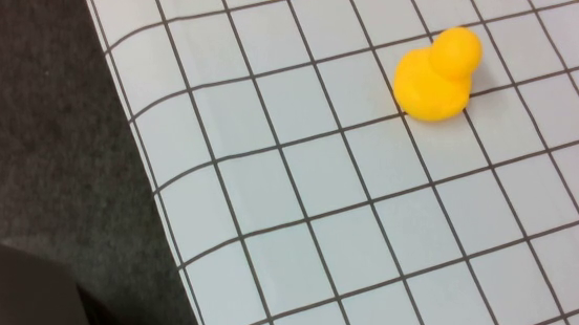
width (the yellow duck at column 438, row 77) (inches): 1.7
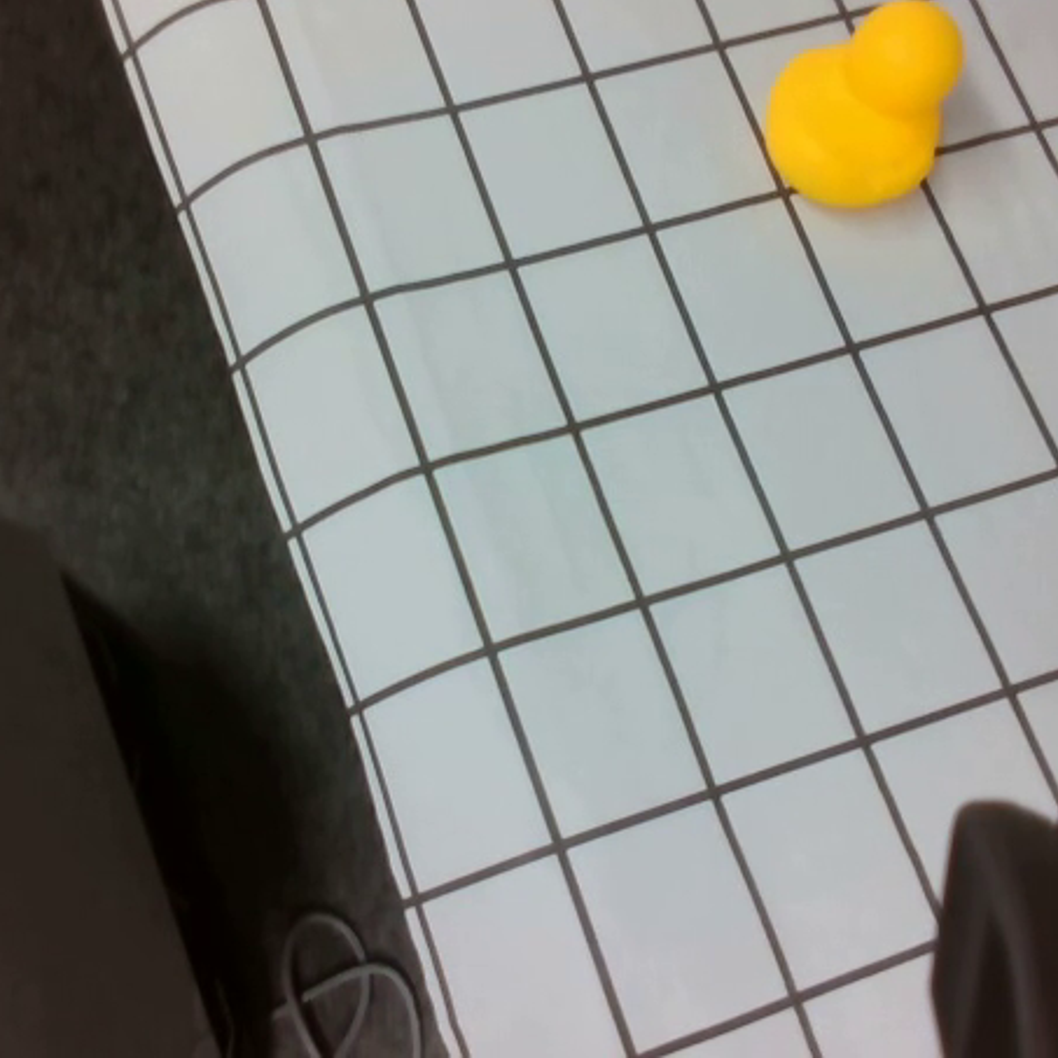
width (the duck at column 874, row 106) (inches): 1.7
